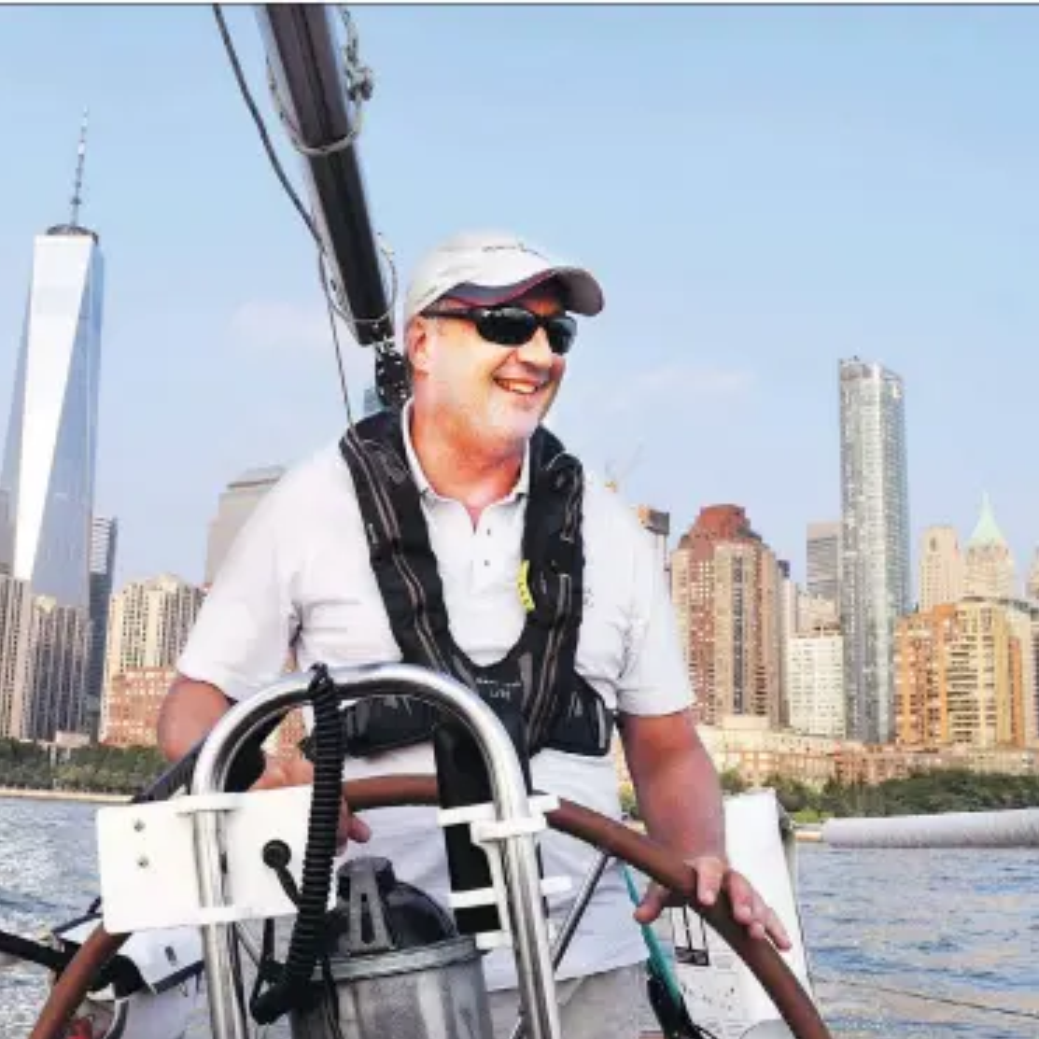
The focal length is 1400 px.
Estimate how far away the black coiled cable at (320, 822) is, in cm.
105.2
